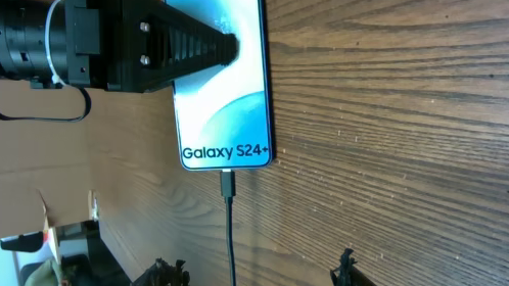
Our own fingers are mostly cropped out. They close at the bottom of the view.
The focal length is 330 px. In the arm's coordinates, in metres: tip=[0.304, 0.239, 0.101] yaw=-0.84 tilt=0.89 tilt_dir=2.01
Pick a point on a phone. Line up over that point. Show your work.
Phone: at (221, 95)
Spot straight below the gripper: (434, 200)
Error right in the image ~ -0.151 m
Error up in the image ~ 0.048 m
Image right, in the arm's axes = (cos(yaw), sin(yaw)) = (cos(-0.84), sin(-0.84)) = (0.667, -0.745)
Image up, in the arm's axes = (-sin(yaw), cos(yaw)) = (0.745, 0.667)
Move = error right * image right + error up * image up = -0.151 * (0.667, -0.745) + 0.048 * (0.745, 0.667) = (-0.065, 0.145) m
Goal = tip + move = (0.304, 0.239) + (-0.065, 0.145) = (0.239, 0.384) m
Length of the move = sqrt((-0.065)**2 + 0.145**2) = 0.159 m
Lined up before the move (within 0.02 m)? 0.159 >= 0.02, so no
